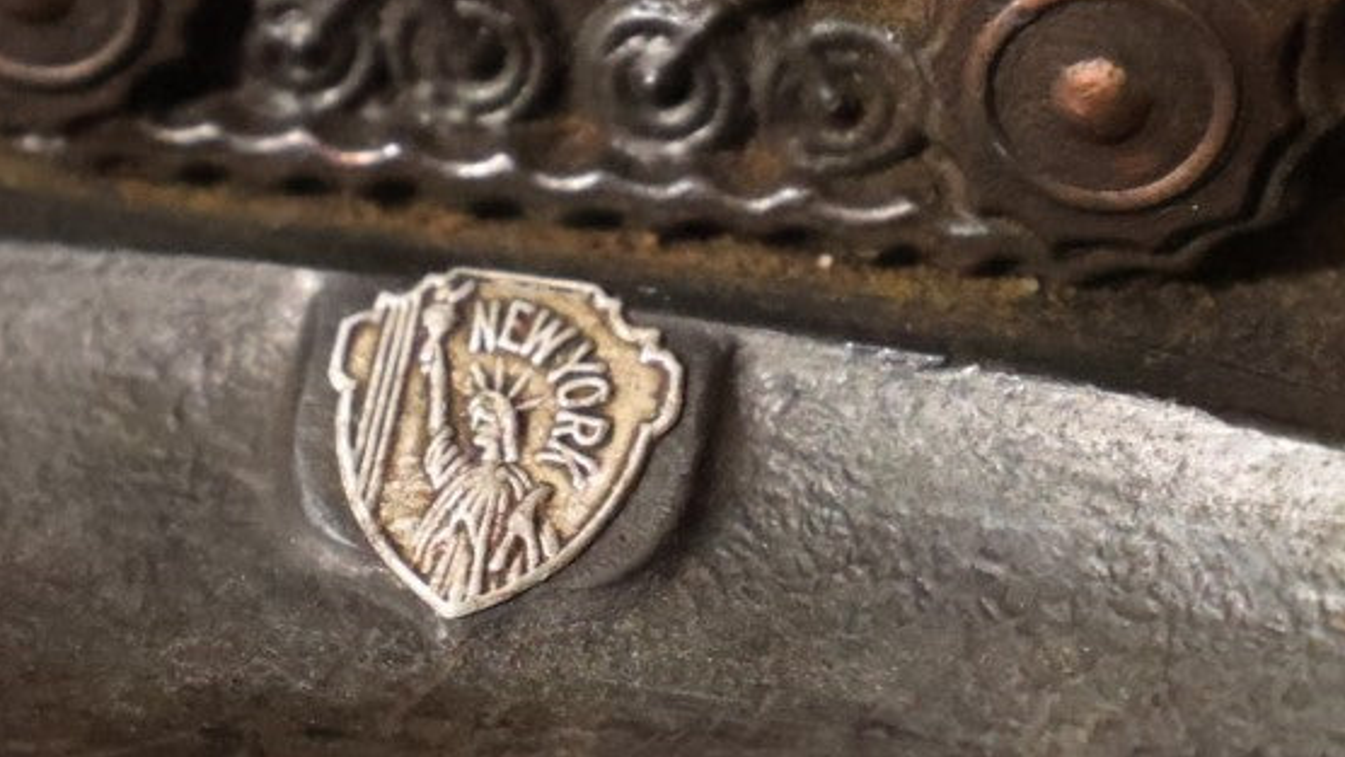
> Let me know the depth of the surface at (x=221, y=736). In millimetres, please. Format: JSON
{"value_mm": 184}
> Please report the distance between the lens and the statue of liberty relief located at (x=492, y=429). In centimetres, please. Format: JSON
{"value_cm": 19}
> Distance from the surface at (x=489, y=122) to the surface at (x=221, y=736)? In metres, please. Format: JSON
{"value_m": 0.03}
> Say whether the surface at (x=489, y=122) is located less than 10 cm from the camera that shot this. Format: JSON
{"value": false}
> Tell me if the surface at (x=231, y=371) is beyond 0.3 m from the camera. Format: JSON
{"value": false}
